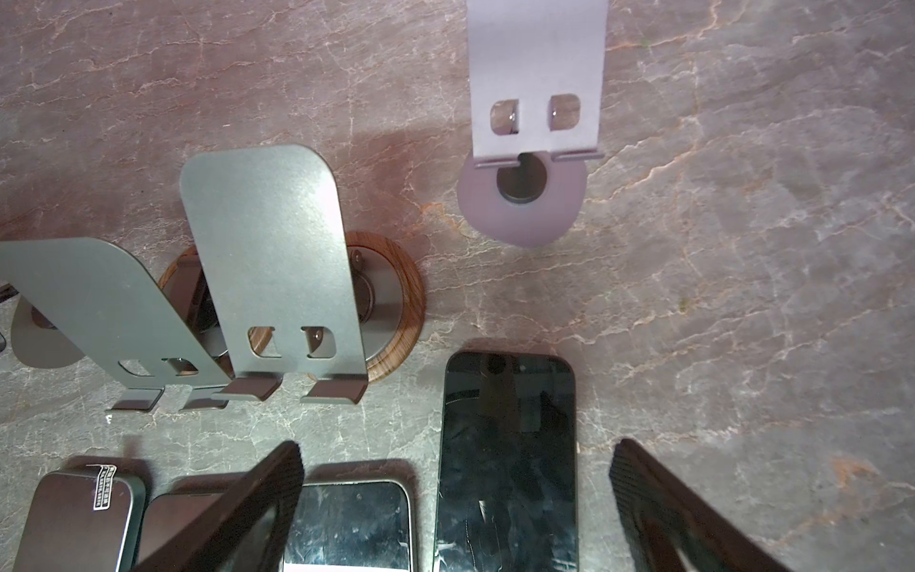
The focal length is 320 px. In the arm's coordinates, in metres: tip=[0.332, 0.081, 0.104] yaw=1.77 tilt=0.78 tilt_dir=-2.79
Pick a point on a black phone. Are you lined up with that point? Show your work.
Black phone: at (504, 459)
Spot straight below the gripper: (472, 425)
Offset right in the picture ≈ 0.017 m
Offset up in the picture ≈ -0.016 m
Picture right, in the arm's axes = (cos(yaw), sin(yaw)) = (cos(1.77), sin(1.77)) = (-0.198, 0.980)
Picture up, in the arm's axes = (-sin(yaw), cos(yaw)) = (-0.980, -0.198)
Move = offset right × picture right + offset up × picture up = 0.017 × (-0.198, 0.980) + (-0.016) × (-0.980, -0.198) = (0.012, 0.020) m
Goal = tip + move = (0.332, 0.081) + (0.012, 0.020) = (0.344, 0.101) m
Length of the move = √(0.012² + 0.020²) = 0.023 m
Lined up (within 0.02 m)? 0.023 ≥ 0.02, so no
